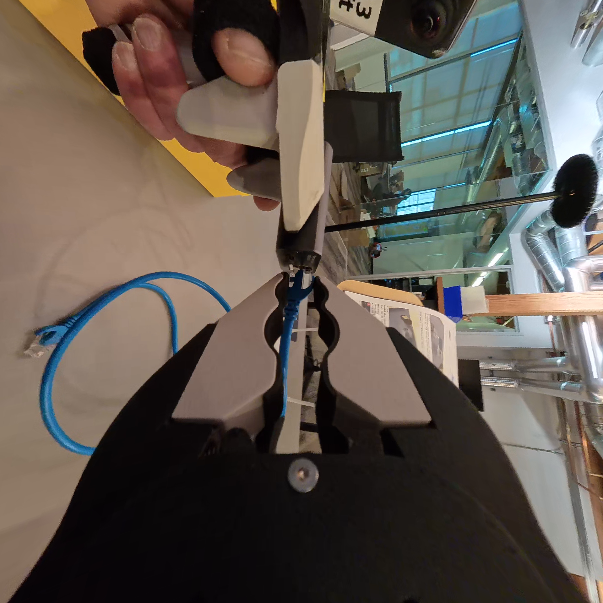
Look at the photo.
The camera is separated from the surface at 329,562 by 4.0cm.
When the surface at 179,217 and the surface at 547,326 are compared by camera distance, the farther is the surface at 547,326.
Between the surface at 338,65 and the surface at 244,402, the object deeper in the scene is the surface at 338,65.
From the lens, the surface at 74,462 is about 22.6cm away.
